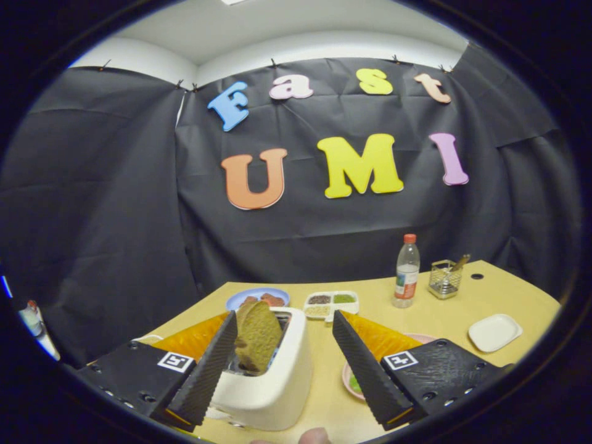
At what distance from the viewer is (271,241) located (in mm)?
876

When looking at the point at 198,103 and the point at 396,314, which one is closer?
the point at 396,314

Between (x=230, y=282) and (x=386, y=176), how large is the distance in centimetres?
93.4

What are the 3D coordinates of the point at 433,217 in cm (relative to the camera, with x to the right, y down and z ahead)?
(64.5, -2.5, 76.5)

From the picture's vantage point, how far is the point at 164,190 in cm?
77.0

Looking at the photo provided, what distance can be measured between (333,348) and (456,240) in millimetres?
865

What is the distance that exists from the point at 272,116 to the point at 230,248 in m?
0.773

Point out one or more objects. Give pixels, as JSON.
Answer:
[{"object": "glossy white toaster", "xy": [273, 383]}]

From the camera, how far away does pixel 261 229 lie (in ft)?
2.885

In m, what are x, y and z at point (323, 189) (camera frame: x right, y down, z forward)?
(0.120, -0.162, 0.853)

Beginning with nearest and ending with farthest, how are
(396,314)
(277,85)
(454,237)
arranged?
(396,314), (454,237), (277,85)

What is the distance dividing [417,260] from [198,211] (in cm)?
89.2

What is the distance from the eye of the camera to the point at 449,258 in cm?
76.3

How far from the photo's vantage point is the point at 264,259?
0.878m

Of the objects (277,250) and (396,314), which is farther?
(277,250)

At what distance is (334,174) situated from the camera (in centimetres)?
84.4

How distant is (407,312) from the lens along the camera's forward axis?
1.355 feet

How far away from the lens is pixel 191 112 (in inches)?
32.94
